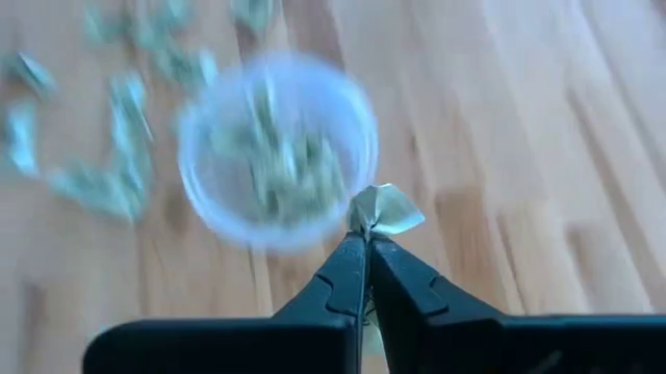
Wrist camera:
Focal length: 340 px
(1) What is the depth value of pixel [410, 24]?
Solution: 297 millimetres
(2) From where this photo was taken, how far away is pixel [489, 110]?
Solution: 277 millimetres
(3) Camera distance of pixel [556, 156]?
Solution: 267 millimetres
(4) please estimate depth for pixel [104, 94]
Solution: 281 millimetres
